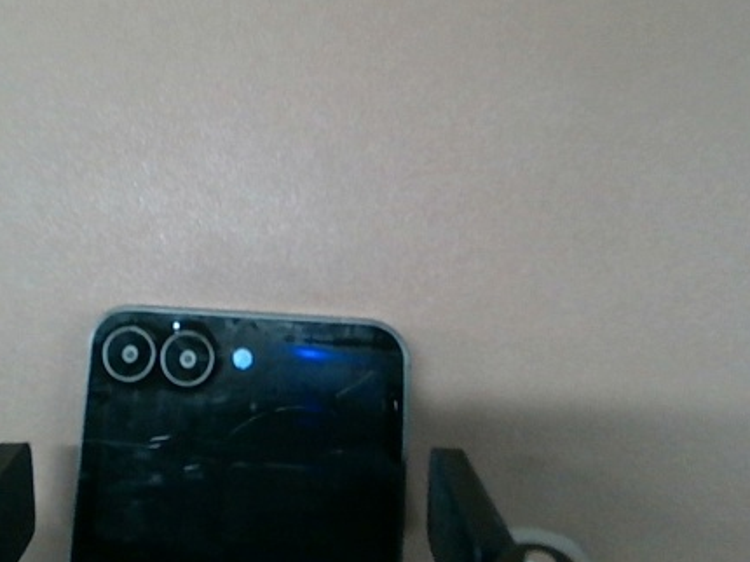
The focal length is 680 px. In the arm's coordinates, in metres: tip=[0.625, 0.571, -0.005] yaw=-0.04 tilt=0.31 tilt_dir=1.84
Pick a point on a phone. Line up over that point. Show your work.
Phone: at (236, 472)
Where the gripper would land: (237, 464)
Offset right in the picture ≈ 0.001 m
Offset up in the picture ≈ 0.000 m
Picture right, in the arm's axes = (cos(yaw), sin(yaw)) = (cos(-0.04), sin(-0.04)) = (0.999, -0.040)
Picture up, in the arm's axes = (-sin(yaw), cos(yaw)) = (0.040, 0.999)
Move = offset right × picture right + offset up × picture up = 0.001 × (0.999, -0.040) + 0.000 × (0.040, 0.999) = (0.001, 0.000) m
Target = tip + move = (0.625, 0.571) + (0.001, 0.000) = (0.626, 0.571) m
Length of the move = √(0.001² + 0.000²) = 0.001 m
Lined up already (within 0.02 m)? 0.001 < 0.02, so yes
